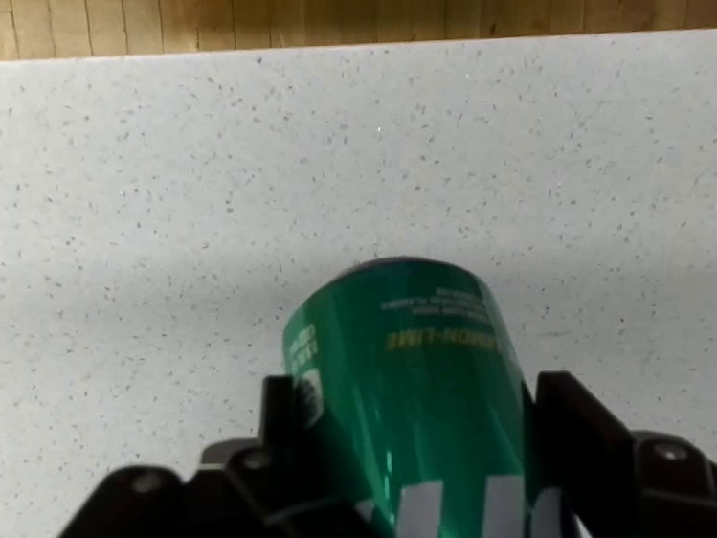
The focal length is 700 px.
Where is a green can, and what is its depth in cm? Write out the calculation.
Position in the image: (404, 369)
Endpoints: (318, 465), (528, 391)
Span in the image = √((528 - 318)² + (465 - 391)²) = 223 px
Physical span ≈ 4.9 cm
Distance = focal length · physical span / span in the image = 700 · 4.9 / 223 = 15.4 cm
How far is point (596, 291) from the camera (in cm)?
39.8
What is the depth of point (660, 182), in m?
0.381
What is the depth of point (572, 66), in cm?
36.0
